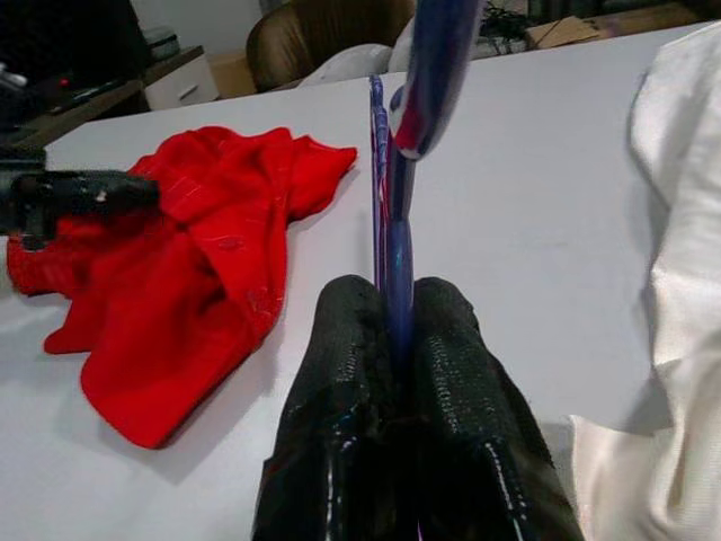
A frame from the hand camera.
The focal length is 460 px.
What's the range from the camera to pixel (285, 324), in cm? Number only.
29.5
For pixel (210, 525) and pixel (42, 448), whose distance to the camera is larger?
pixel (42, 448)
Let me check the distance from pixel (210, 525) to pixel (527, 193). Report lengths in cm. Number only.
31.0
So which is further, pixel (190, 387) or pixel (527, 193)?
pixel (527, 193)
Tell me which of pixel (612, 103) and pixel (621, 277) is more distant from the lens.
pixel (612, 103)
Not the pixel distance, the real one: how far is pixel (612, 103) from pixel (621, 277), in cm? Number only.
28.7
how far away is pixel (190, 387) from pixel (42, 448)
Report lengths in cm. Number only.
8.5
